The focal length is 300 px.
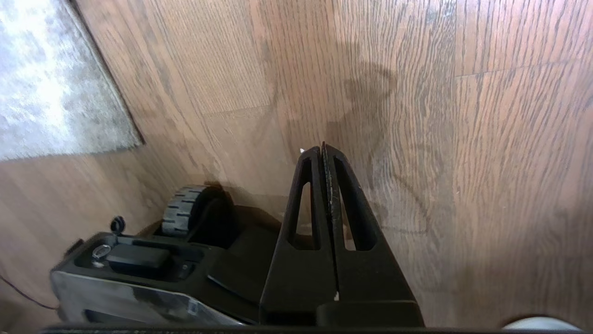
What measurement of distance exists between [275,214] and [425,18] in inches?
15.57

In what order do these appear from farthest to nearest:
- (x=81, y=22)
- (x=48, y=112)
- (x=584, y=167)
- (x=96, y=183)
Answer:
(x=96, y=183), (x=48, y=112), (x=81, y=22), (x=584, y=167)

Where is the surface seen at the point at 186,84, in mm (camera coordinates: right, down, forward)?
(-169, -127, 469)

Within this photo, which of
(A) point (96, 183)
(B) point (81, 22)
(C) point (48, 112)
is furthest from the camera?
(A) point (96, 183)

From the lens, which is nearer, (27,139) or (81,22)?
(81,22)

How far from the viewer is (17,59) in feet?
1.719

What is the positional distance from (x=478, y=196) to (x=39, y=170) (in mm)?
919

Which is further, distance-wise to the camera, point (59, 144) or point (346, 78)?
point (59, 144)

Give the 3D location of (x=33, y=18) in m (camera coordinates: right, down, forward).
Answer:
(-0.408, -0.228, 0.466)

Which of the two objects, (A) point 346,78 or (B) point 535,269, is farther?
(B) point 535,269

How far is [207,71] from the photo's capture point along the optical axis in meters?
0.449

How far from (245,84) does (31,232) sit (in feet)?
2.916

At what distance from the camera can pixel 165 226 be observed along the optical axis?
475 mm

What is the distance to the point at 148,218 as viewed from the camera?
685mm

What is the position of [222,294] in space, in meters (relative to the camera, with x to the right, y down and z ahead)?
(-0.088, 0.159, 0.364)

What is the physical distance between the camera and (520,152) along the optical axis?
0.388m

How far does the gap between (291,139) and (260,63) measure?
0.122 metres

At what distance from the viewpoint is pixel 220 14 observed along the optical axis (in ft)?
1.310

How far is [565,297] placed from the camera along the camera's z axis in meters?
0.482

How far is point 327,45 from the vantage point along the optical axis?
0.383 m

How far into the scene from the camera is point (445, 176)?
436mm

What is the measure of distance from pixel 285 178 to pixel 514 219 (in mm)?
362

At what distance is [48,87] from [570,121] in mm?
796
